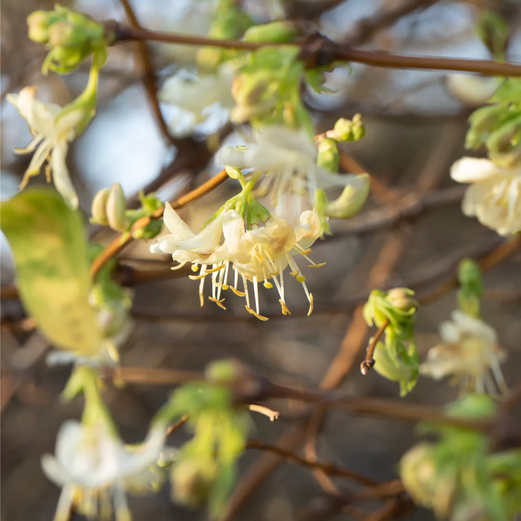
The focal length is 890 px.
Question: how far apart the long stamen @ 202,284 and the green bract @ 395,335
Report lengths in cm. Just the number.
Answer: 3.1

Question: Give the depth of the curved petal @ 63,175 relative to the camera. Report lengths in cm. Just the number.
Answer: 13.7

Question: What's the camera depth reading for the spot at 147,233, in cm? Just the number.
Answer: 13.7

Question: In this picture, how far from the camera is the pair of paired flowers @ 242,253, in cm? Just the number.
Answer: 11.9

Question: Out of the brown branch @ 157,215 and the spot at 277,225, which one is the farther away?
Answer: brown branch @ 157,215

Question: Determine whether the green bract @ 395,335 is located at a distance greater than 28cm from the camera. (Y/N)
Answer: N

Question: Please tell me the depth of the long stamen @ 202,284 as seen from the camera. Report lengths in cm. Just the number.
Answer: 12.8

